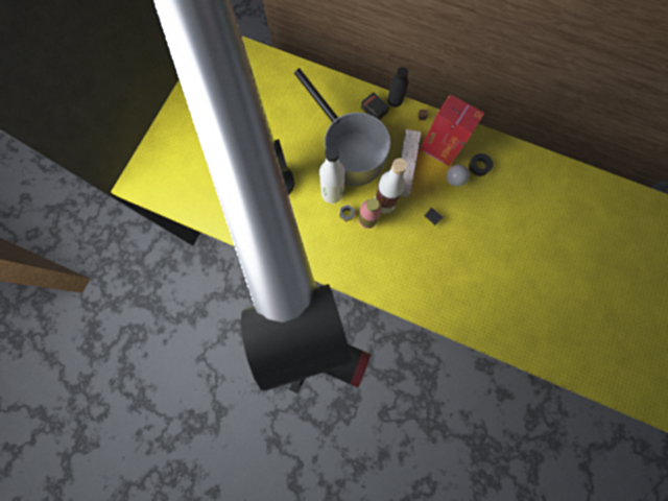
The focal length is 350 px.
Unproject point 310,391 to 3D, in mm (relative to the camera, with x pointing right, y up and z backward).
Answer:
(-95, -574, -1441)

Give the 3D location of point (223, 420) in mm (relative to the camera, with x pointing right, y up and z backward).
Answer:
(-440, -678, -1418)

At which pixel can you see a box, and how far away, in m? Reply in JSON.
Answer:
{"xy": [410, 158], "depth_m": 0.971}

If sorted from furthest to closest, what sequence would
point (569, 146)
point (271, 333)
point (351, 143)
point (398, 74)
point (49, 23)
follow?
point (569, 146) → point (351, 143) → point (398, 74) → point (49, 23) → point (271, 333)

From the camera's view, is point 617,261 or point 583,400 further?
point 583,400

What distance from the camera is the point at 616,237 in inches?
37.71

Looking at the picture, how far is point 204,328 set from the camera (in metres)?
1.497

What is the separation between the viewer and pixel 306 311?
0.975 ft

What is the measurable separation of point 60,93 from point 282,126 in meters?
0.513

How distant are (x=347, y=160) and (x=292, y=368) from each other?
2.613 ft

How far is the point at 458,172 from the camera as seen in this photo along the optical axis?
93.7 centimetres

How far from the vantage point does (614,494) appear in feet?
4.465

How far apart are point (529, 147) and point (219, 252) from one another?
1238 mm

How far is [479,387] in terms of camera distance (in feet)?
4.742

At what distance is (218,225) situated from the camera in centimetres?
96.4

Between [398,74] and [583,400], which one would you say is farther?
[583,400]

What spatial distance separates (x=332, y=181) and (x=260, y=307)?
1.906ft

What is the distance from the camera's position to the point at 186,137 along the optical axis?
1023 mm
